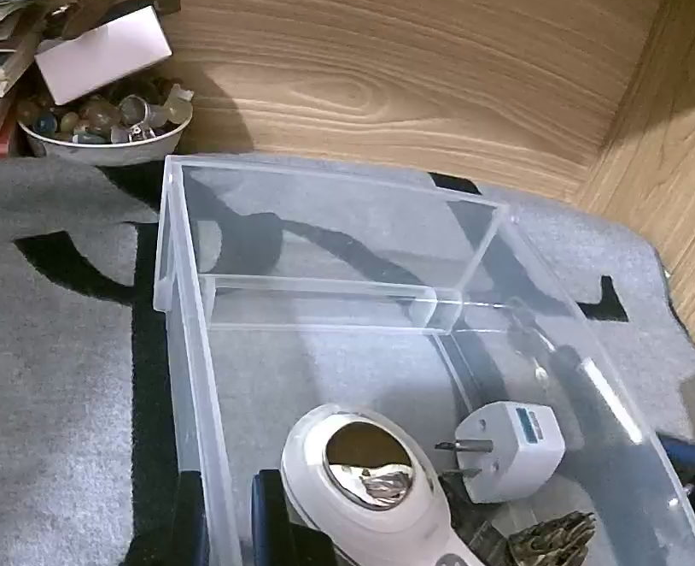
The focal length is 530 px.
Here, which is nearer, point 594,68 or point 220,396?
point 220,396

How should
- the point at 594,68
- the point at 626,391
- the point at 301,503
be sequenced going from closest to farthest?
1. the point at 301,503
2. the point at 626,391
3. the point at 594,68

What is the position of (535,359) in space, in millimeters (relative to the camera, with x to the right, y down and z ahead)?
(84, 31, 220)

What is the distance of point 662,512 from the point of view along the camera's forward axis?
15.6 cm

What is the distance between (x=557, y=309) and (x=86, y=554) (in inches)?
7.95

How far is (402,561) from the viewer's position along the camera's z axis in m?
0.145

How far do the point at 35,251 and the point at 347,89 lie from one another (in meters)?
0.267

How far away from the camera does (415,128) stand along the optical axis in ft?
1.420

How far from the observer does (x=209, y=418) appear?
0.360 ft

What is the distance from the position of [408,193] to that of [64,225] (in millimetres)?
170

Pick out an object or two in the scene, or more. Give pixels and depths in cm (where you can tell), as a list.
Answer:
- white plug adapter (511, 449): 18.4 cm
- clear plastic bin (186, 333)

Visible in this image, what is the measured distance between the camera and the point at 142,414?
0.594ft

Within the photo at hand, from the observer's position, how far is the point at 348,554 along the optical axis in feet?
0.465

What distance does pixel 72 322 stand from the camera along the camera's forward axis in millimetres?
201

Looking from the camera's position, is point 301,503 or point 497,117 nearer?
point 301,503

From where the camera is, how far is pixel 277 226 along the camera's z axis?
216 millimetres

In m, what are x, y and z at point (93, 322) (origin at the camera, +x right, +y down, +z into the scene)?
(-0.108, 0.015, 0.206)

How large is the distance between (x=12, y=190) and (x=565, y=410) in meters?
0.281
